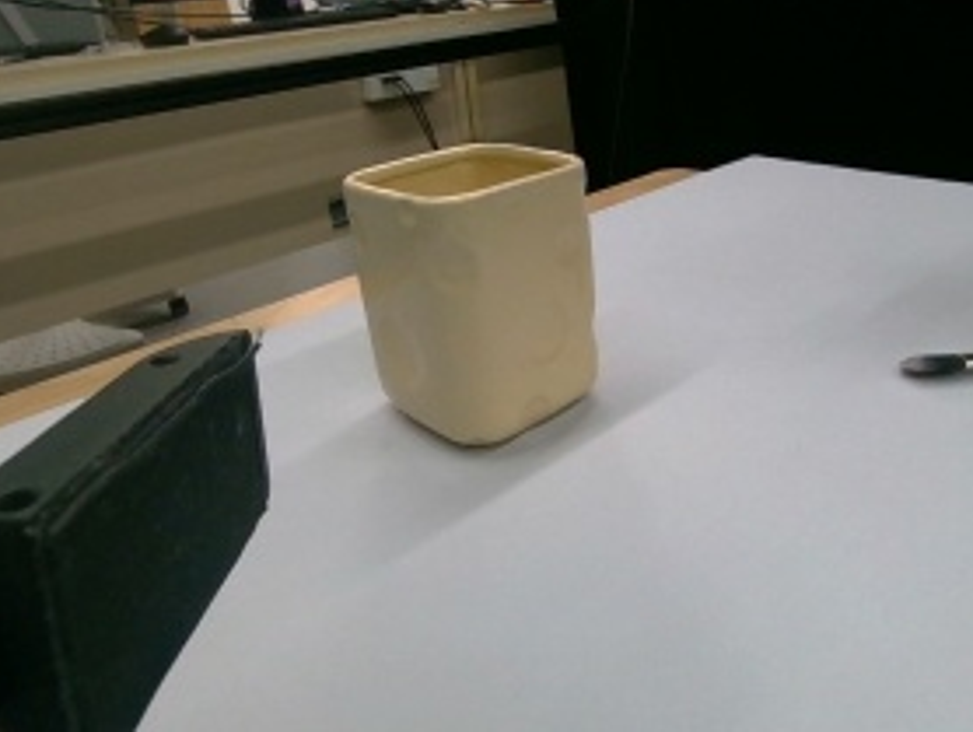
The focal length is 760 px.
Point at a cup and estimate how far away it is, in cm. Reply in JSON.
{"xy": [470, 218], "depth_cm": 27.2}
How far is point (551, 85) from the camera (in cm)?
182.8
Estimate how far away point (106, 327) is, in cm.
183.7
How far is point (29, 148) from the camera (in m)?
1.223
